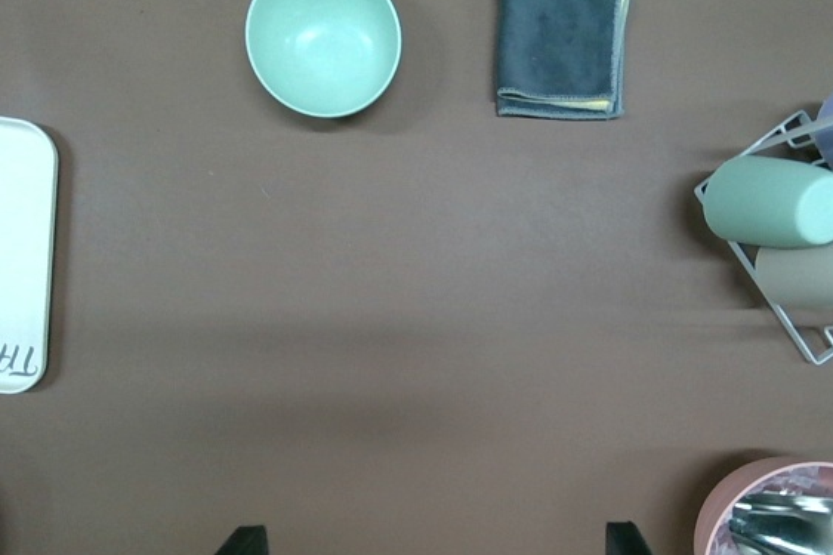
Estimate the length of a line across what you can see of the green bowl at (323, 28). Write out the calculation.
True size ≈ 13.7 cm
Opposite edges: (246, 42), (400, 42)
Size in pixels = 400 − 246 = 154 px
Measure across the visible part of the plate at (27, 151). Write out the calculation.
True size ≈ 25.8 cm
Opposite edges: (28, 123), (28, 388)
Size in pixels = 388 − 123 = 265 px
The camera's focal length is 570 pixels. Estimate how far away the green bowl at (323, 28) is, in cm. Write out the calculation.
Depth = focal length × true size ÷ size in pixels = 570 × 13.7 ÷ 154 = 50.7 cm
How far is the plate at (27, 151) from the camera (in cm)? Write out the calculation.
Depth = focal length × true size ÷ size in pixels = 570 × 25.8 ÷ 265 = 55.5 cm
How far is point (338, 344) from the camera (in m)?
0.58
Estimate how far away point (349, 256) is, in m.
0.57
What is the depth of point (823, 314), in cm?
58.8
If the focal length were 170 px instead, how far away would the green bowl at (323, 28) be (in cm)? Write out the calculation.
Depth = focal length × true size ÷ size in pixels = 170 × 13.7 ÷ 154 = 15.1 cm
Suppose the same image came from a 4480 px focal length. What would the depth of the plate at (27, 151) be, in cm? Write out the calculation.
Depth = focal length × true size ÷ size in pixels = 4480 × 25.8 ÷ 265 = 436.2 cm
